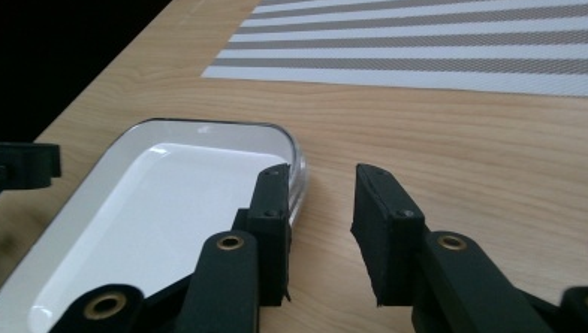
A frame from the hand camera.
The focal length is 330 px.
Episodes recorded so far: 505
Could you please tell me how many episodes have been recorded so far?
505 episodes
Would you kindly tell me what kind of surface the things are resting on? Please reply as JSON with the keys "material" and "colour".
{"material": "wood or wood-look", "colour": "light brown"}
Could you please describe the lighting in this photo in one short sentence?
The lighting is rather dim and soft, with the top left corner almost black.
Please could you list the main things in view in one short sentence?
I can see a white tray, a striped mat, a light wooden surface and the black fingers of a gripper.
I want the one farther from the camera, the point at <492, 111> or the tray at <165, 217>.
the tray at <165, 217>
